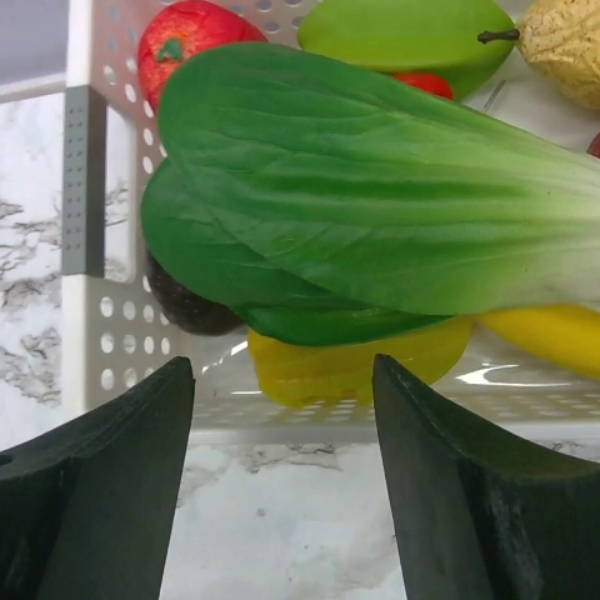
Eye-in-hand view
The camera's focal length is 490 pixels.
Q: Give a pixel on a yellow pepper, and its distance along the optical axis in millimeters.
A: x=335, y=366, 201 mm
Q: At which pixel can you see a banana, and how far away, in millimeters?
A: x=598, y=348, 165 mm
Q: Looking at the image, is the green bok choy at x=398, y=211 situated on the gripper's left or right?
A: right
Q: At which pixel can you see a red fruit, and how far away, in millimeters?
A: x=191, y=31, 205 mm
